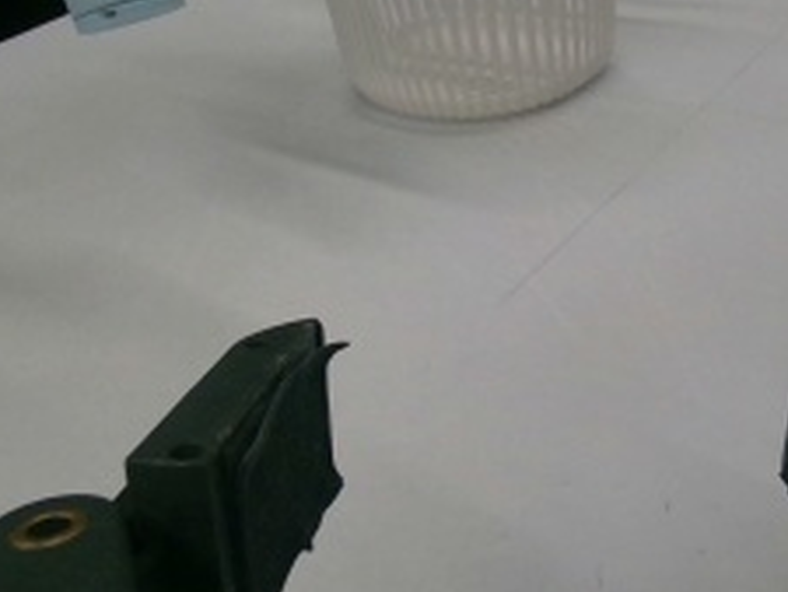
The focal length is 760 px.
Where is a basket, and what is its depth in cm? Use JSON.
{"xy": [478, 22], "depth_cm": 28.5}
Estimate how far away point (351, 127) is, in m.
0.33
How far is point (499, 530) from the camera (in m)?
0.17
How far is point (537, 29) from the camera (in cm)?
29.8
